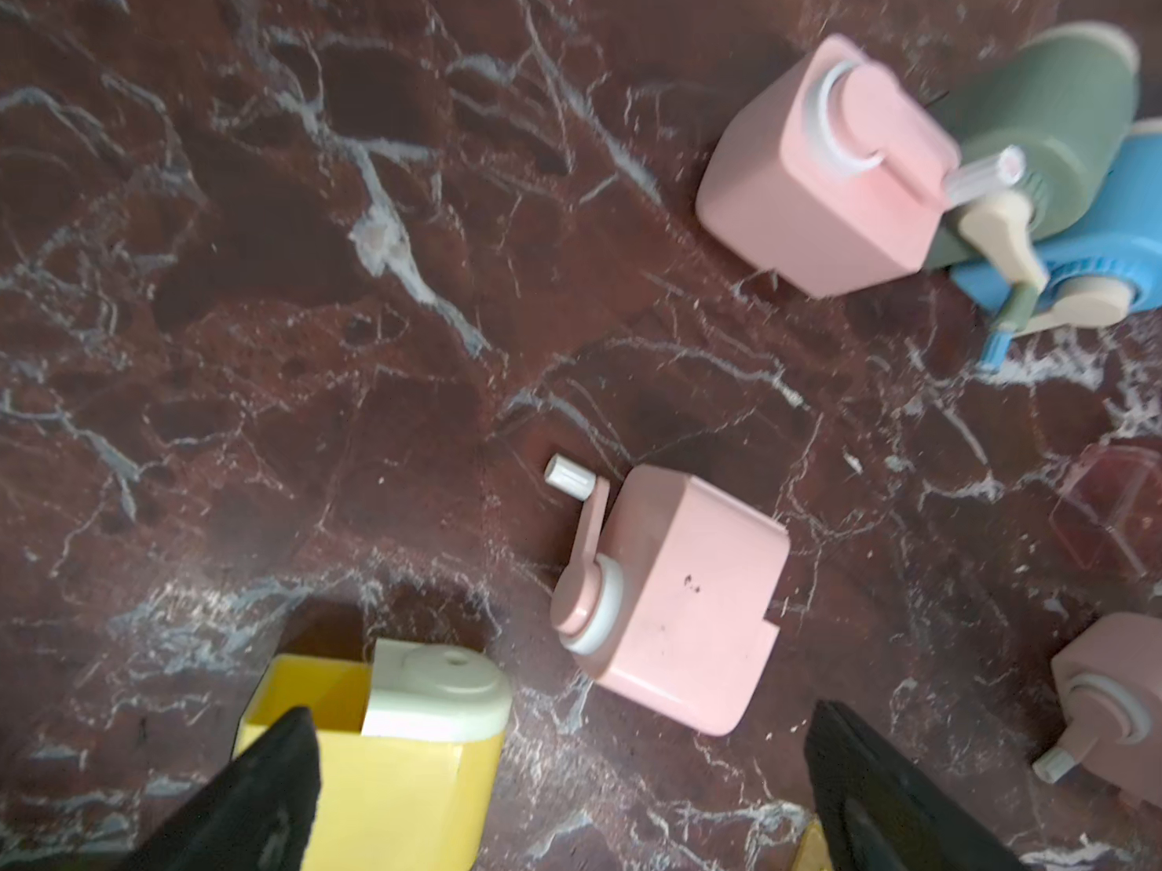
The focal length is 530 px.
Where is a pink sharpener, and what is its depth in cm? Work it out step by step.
Location: (676, 601)
Opposite edges: (571, 549), (776, 638)
Apparent size = √((776 - 571)² + (638 - 549)²) = 223 px
Actual size ≈ 8.2 cm
Depth = focal length × actual size / apparent size = 530 × 8.2 / 223 = 19.5 cm
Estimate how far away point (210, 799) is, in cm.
7.1
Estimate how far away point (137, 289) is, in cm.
18.2
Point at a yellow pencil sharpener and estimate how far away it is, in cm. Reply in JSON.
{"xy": [398, 781], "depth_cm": 16.5}
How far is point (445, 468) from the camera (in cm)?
21.4
